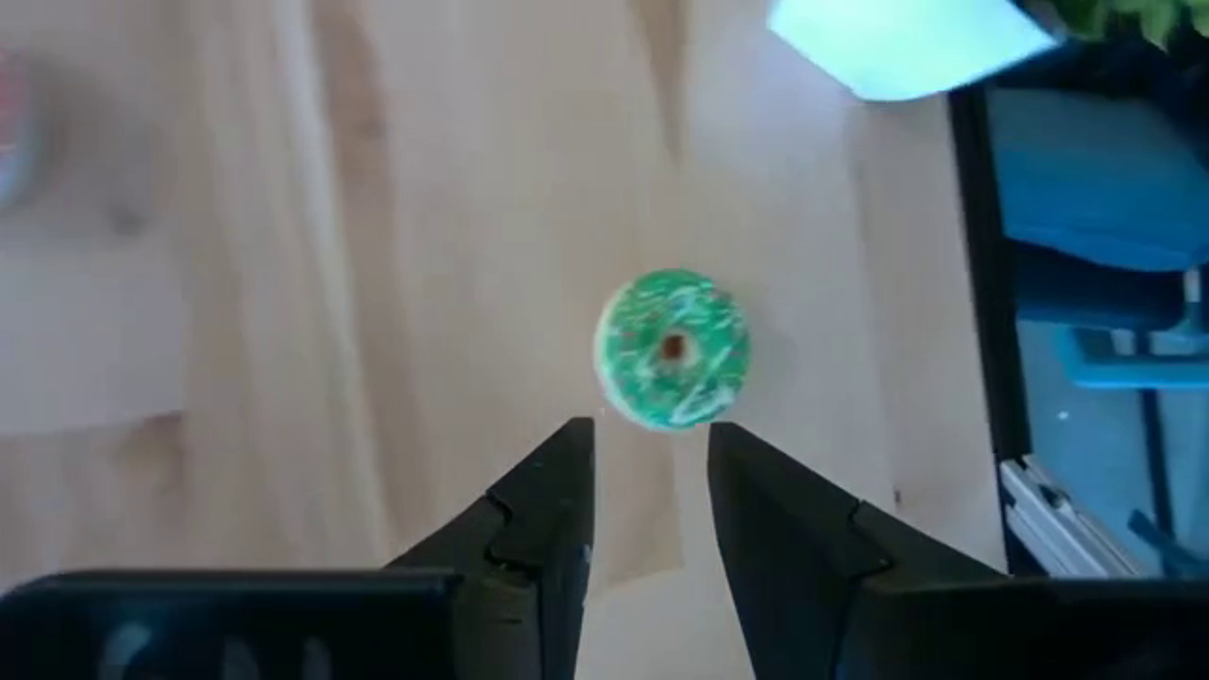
The breadth of the donut @ 673,348 is about 0.05 meters.
Along the camera's viewing axis, the donut @ 673,348 is 0.19 meters out.
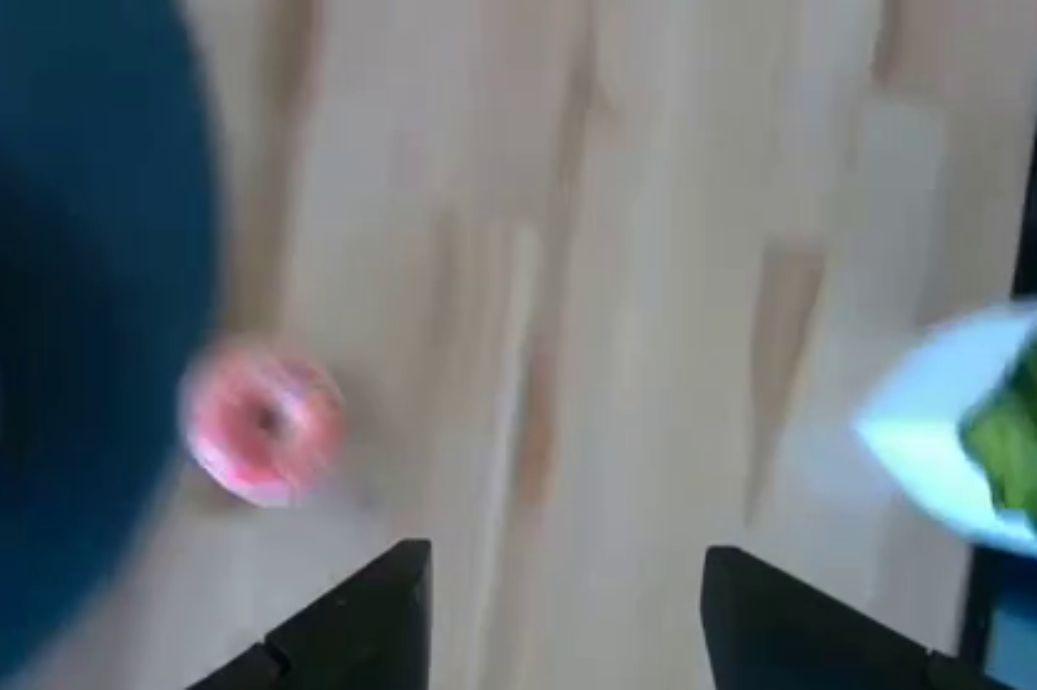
The breadth of the small pink donut is about 0.05 meters.
Along the camera's viewing axis, the small pink donut is 0.26 meters out.
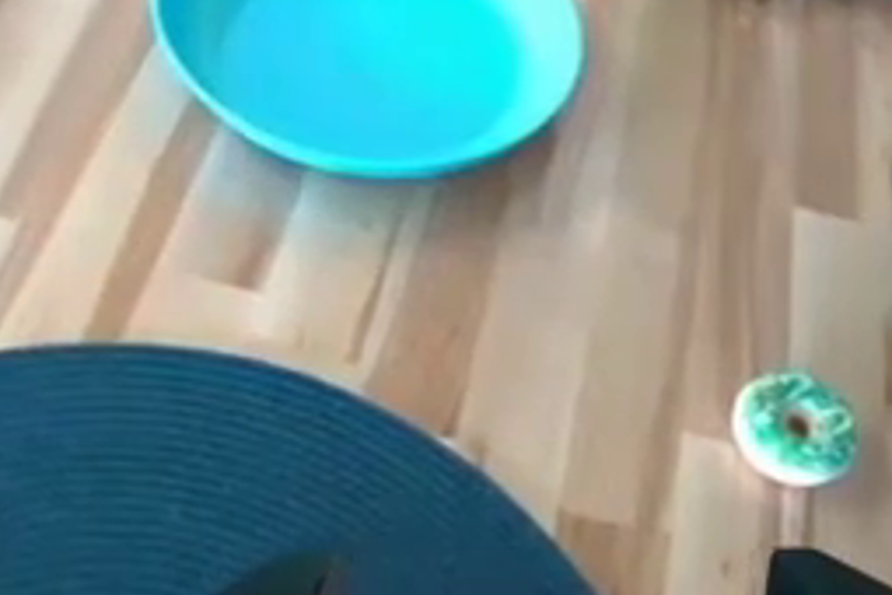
Along the camera's viewing axis, the donut @ 792,414 is 0.46 meters out.
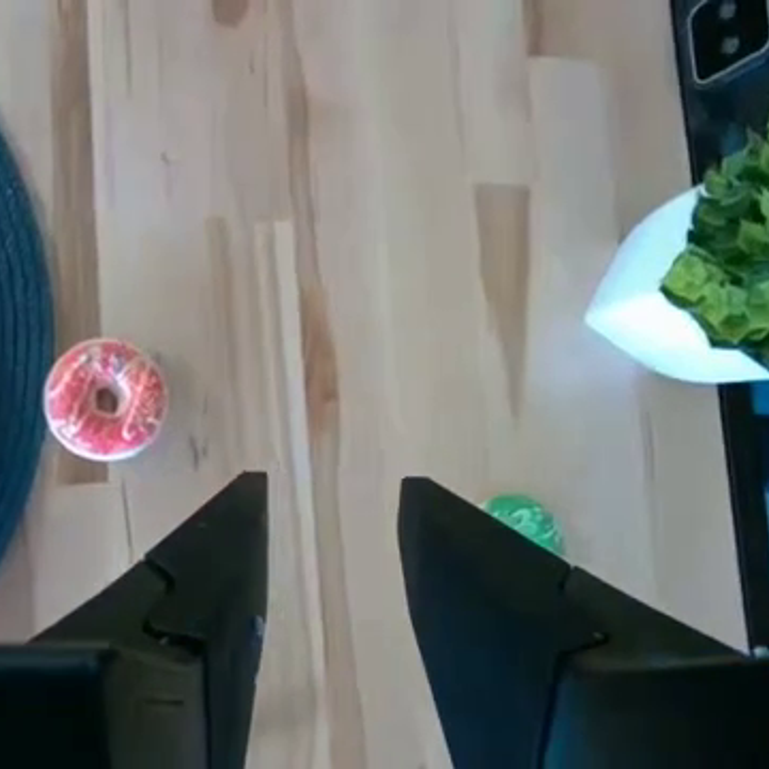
Along the camera's viewing axis, the small pink-red donut is 0.28 meters out.
